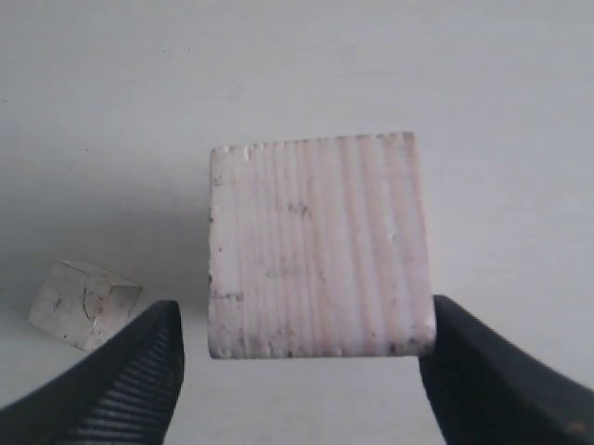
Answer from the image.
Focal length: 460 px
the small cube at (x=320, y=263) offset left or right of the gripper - 0.004 metres to the right
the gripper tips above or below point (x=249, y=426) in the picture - above
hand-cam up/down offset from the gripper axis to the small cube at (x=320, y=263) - 0.026 metres up
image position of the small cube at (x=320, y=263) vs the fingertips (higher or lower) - higher
